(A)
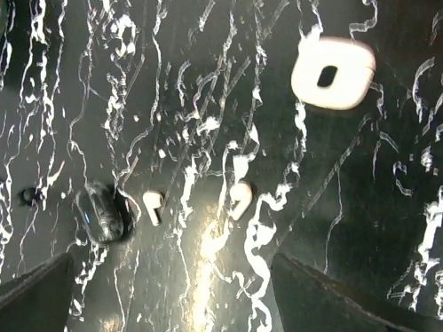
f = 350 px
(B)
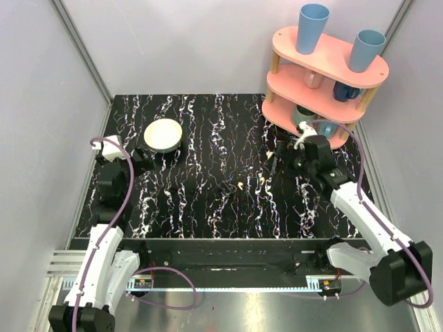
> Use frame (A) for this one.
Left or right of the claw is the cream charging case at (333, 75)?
right
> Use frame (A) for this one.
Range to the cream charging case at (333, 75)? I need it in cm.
24.8
